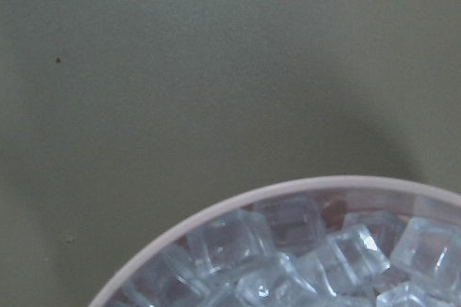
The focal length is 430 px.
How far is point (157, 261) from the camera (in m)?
0.17
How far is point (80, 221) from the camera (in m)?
0.23
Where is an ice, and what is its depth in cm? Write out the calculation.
Pixel: (446, 265)
Edge pixels: (422, 287), (453, 226)
Size in the image = √((453 - 422)² + (287 - 226)²) = 68 px
Real size ≈ 2.8 cm
Depth = focal length · real size / size in the image = 430 · 2.8 / 68 = 17.7 cm
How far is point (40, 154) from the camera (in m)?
0.23
